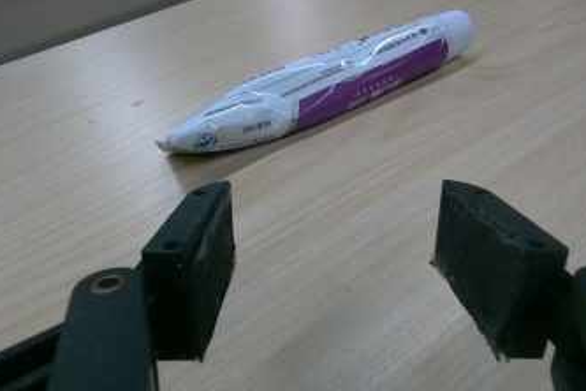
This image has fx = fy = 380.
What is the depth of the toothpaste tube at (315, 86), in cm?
21.1
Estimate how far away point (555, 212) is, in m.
0.149
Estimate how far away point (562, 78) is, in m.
0.214
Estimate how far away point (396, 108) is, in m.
0.216
